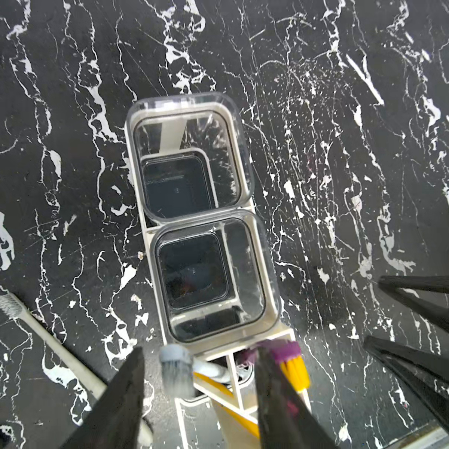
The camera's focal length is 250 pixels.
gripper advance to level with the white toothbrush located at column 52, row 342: 4 in
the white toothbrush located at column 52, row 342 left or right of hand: left
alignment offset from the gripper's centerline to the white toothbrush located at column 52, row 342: 5 in left; 4 in down
